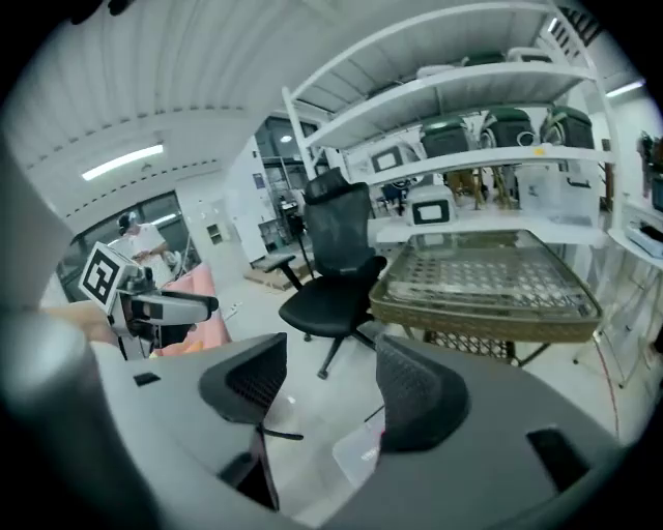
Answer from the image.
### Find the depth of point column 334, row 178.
87.2 cm

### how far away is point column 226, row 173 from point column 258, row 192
96.4 cm

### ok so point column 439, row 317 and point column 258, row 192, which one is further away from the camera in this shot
Point column 258, row 192

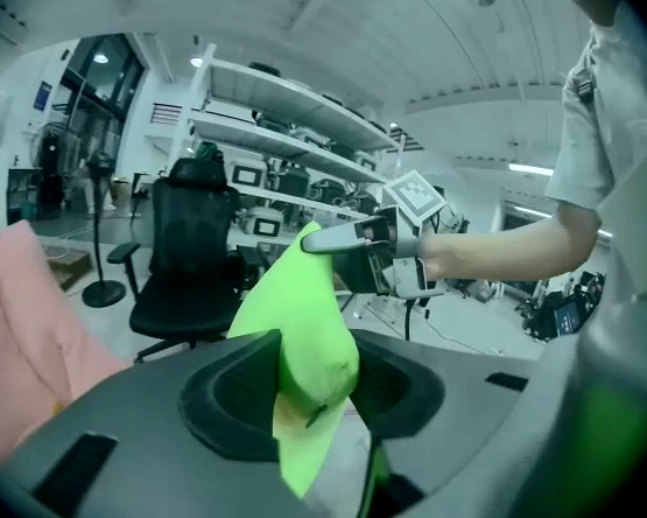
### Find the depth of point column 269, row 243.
129.8 cm

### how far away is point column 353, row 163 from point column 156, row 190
146.4 cm

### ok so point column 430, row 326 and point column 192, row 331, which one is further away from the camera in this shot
Point column 430, row 326

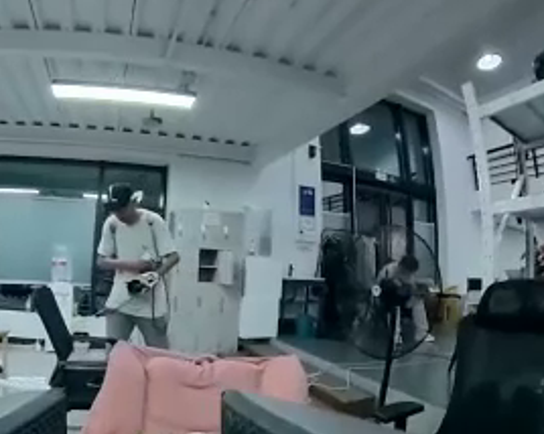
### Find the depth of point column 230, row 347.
357.6 cm

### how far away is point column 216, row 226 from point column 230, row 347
150.1 cm

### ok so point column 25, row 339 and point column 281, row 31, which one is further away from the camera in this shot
Point column 25, row 339

